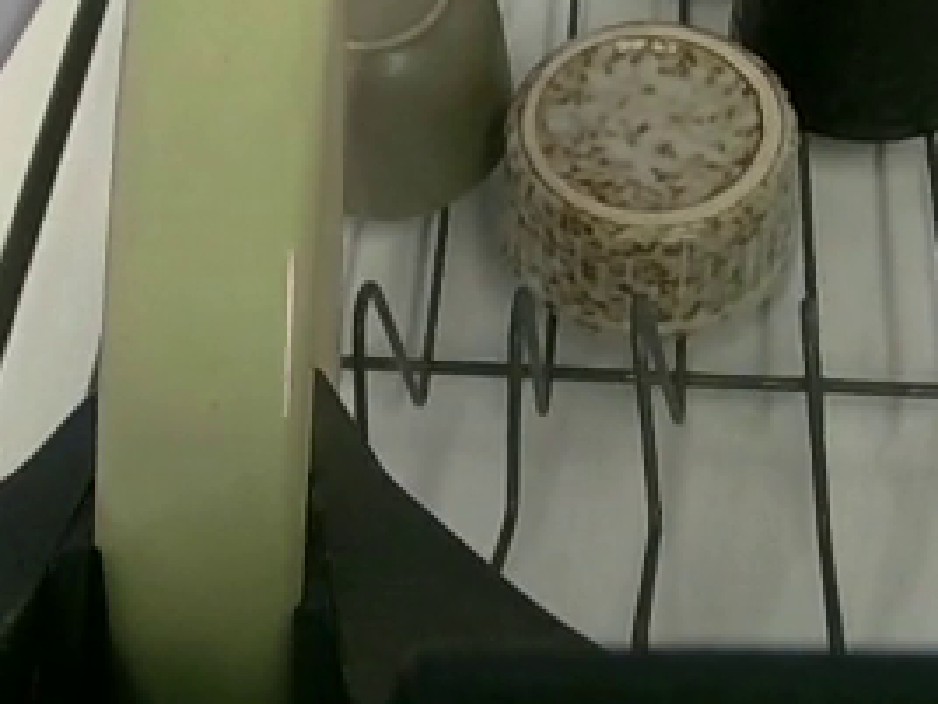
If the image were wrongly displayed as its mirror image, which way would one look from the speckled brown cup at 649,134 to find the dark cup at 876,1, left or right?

left

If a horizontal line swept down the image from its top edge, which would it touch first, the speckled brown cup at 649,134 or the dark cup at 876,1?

the dark cup

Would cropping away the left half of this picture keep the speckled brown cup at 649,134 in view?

yes

